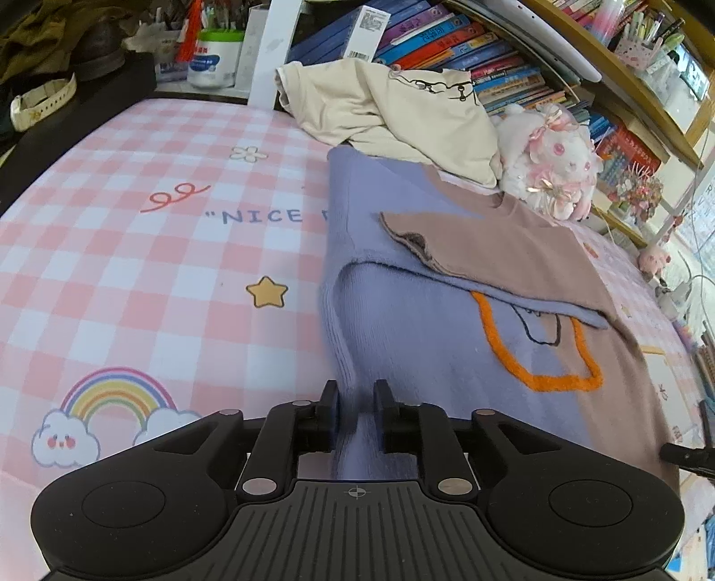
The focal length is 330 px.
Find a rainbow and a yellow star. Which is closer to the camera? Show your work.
Rainbow: at (110, 386), depth ≈ 12.9 cm
Yellow star: at (267, 293), depth ≈ 19.9 cm
Depths: 12.9 < 19.9
Closer to the camera: rainbow
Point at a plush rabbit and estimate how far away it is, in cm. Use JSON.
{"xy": [552, 164], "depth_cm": 40.8}
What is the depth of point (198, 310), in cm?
17.5
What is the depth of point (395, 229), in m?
0.250
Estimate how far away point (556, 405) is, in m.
0.191
